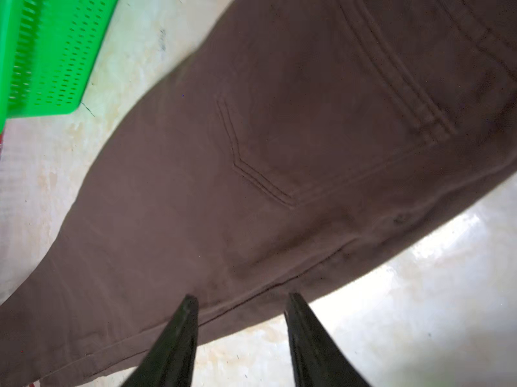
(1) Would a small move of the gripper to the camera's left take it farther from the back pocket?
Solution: Yes
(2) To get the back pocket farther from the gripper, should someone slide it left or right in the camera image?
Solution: Right
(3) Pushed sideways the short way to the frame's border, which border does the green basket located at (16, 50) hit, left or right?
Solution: Left
